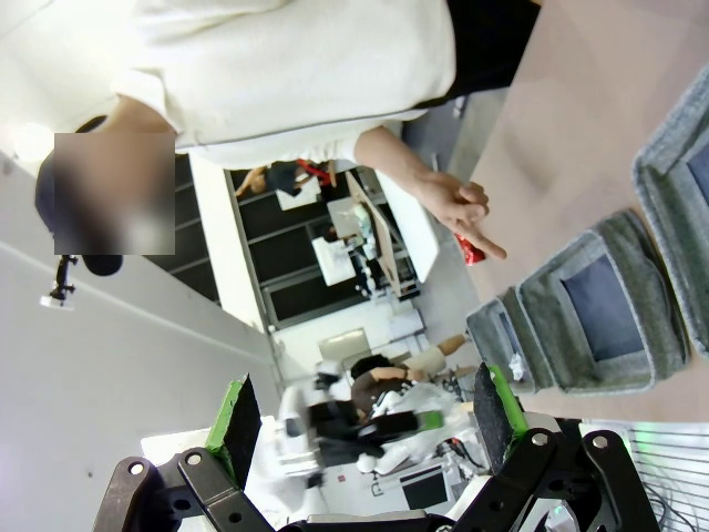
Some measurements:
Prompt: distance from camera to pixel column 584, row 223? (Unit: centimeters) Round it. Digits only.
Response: 55

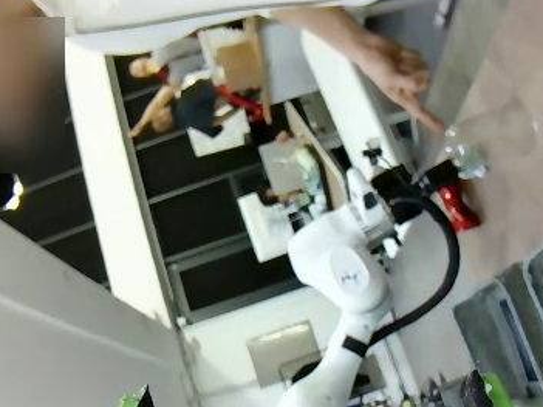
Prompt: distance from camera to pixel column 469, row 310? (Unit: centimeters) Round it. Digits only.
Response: 100

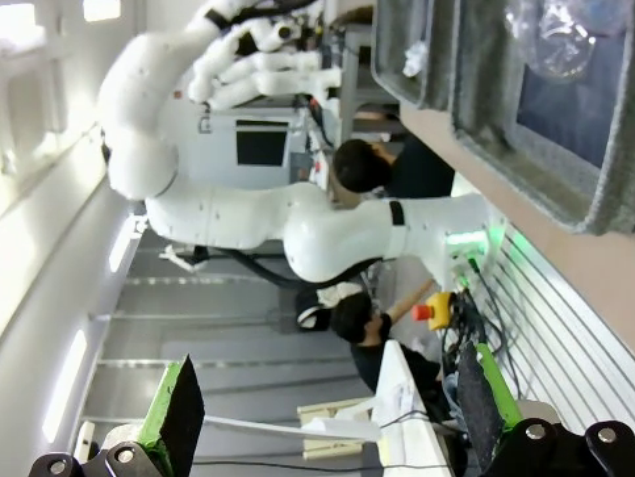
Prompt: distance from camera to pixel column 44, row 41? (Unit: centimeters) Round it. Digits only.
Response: 258

